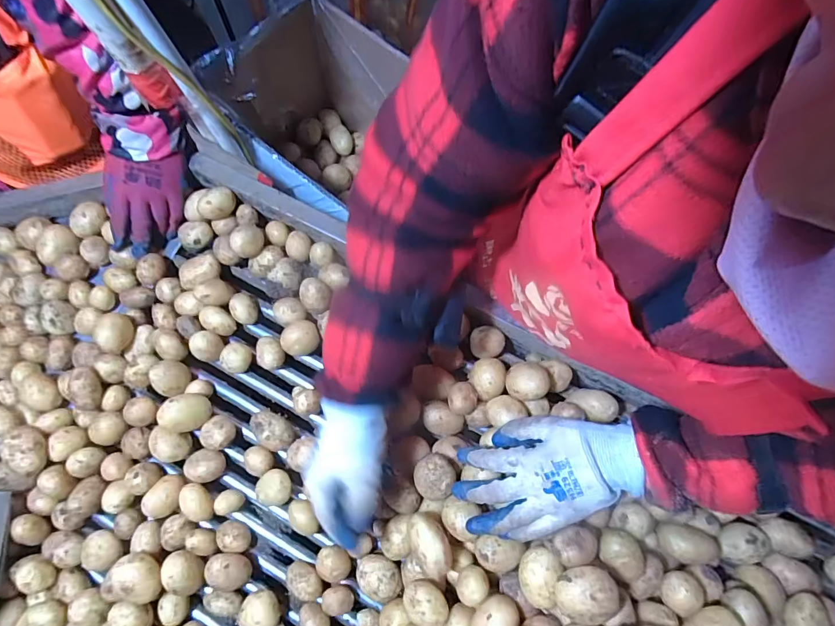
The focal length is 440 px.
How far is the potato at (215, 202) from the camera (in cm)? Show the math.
Opposite edges: (197, 204), (237, 204)
Actual size ≈ 5.2 cm
Size in the image = 237 - 197 = 40 px
Distance from the camera = focal length × actual size / size in the image = 440 × 5.2 / 40 = 57.2 cm
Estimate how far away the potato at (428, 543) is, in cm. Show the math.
Opposite edges: (414, 514), (446, 577)
Actual size ≈ 7.6 cm
Size in the image = √((446 - 414)² + (577 - 514)²) = 71 px
Distance from the camera = focal length × actual size / size in the image = 440 × 7.6 / 71 = 47.1 cm
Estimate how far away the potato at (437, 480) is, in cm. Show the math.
Opposite edges: (434, 453), (434, 501)
Actual size ≈ 5.5 cm
Size in the image = 501 - 453 = 48 px
Distance from the camera = focal length × actual size / size in the image = 440 × 5.5 / 48 = 50.4 cm
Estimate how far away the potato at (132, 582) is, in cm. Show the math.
Opposite edges: (102, 587), (162, 587)
Actual size ≈ 6.8 cm
Size in the image = 162 - 102 = 60 px
Distance from the camera = focal length × actual size / size in the image = 440 × 6.8 / 60 = 49.9 cm
